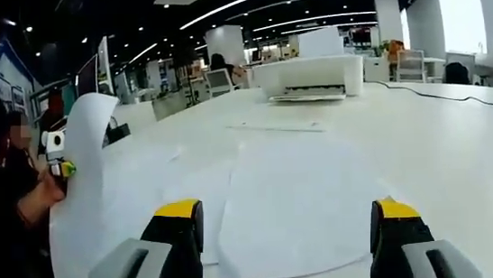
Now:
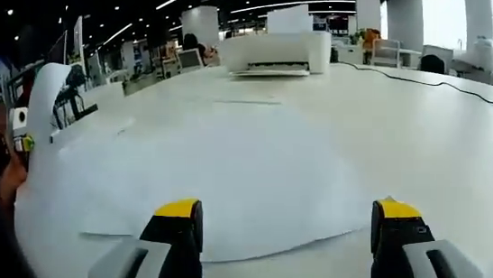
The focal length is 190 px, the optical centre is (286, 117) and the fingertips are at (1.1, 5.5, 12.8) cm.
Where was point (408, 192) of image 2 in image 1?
[431, 207]
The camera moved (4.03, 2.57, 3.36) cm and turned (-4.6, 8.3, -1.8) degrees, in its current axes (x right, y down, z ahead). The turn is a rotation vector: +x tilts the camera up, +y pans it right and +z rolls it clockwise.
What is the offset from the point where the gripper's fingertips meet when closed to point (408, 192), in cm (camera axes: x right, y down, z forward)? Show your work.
In image 1: (431, 207)
Lens distortion: too large to triangulate
Depth ~ 13.3 cm
Right of the camera ~ 10.8 cm
Down from the camera ~ 6.6 cm
From the fingertips = (right, down, depth) - fingertips = (10.8, 6.6, 13.3) - (1.1, 5.5, 12.8) = (9.7, 1.1, 0.5) cm
Between the fingers? no
